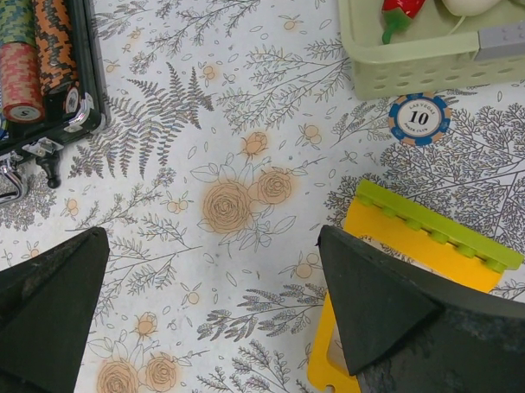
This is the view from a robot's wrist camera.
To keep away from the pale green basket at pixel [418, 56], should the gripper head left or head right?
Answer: Left
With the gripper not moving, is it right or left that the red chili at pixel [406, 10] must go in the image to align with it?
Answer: Left
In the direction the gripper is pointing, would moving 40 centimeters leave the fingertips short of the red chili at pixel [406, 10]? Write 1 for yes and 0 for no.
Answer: 0
